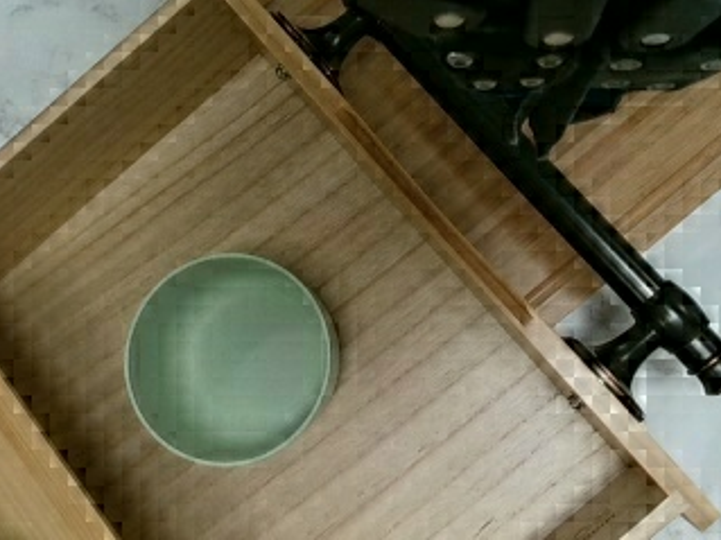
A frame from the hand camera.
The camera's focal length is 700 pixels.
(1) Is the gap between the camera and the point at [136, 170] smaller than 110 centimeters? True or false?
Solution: True.
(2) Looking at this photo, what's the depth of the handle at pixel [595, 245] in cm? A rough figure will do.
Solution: 34
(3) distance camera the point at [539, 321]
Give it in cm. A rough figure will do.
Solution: 32
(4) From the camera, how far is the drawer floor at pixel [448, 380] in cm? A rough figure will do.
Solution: 40
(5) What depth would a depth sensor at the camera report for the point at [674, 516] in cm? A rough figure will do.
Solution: 30
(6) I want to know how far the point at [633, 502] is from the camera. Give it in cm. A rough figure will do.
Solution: 33
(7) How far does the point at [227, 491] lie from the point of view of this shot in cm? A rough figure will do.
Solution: 41
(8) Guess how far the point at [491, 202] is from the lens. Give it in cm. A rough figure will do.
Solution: 43
